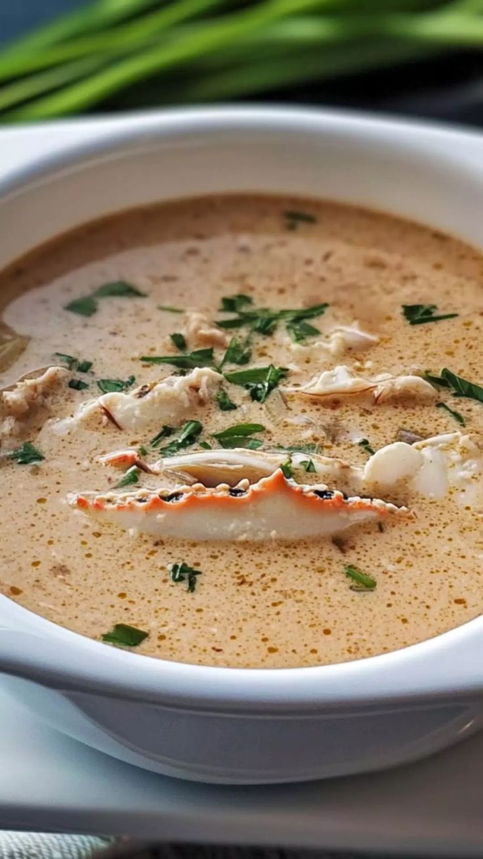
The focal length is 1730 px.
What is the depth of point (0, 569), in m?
0.315
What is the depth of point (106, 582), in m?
0.312
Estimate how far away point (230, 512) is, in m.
0.317
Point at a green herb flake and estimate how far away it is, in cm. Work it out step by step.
Pixel: (183, 359)
Opposite edges: (140, 360), (212, 358)
Span in the image = √((212 − 140)² + (360 − 358)²) = 72 px
True span ≈ 1.5 cm
Distance from the camera = focal length × true span ÷ span in the image = 1730 × 1.5 ÷ 72 = 36.0 cm
